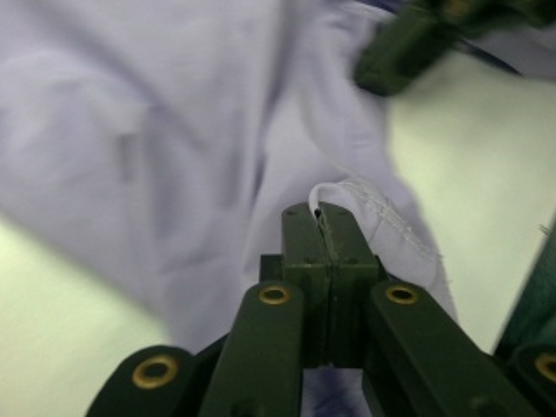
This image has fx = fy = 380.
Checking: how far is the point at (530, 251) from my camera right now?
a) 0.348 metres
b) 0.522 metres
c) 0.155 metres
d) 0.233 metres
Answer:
c)
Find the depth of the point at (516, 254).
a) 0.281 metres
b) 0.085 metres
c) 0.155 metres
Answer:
c)
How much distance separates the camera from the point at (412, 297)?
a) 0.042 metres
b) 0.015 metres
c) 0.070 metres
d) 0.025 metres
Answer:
c)
